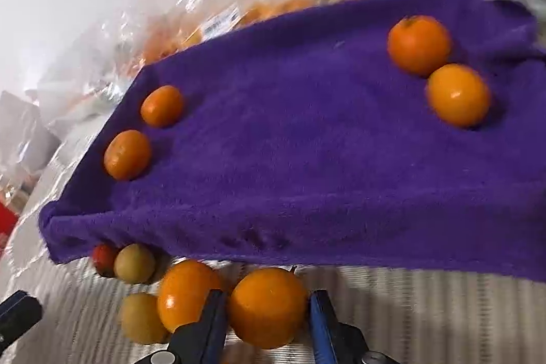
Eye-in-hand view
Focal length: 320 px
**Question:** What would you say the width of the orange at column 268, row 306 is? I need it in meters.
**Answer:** 0.028 meters

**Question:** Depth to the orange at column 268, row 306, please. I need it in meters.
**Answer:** 0.105 meters

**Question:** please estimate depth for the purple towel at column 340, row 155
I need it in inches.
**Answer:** 6.5 inches

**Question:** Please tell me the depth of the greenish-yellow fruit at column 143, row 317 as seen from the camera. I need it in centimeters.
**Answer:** 14.1 centimeters

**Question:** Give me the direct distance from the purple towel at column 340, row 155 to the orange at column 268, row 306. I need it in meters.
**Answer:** 0.095 meters

